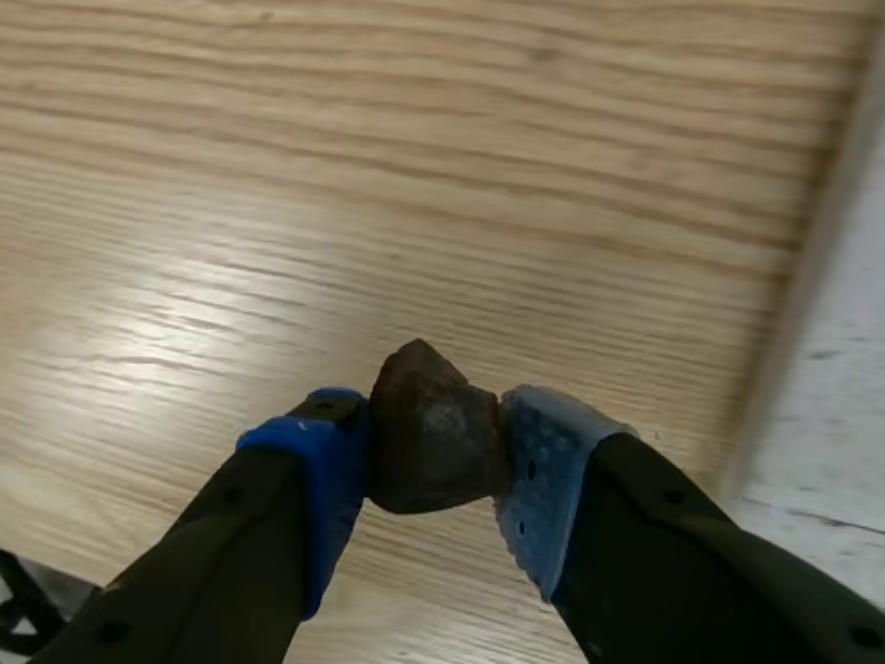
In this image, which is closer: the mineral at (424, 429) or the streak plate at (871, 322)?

It looks like the streak plate is nearer.

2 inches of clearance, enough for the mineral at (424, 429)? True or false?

true

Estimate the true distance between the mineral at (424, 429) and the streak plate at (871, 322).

About 6.5 centimetres.

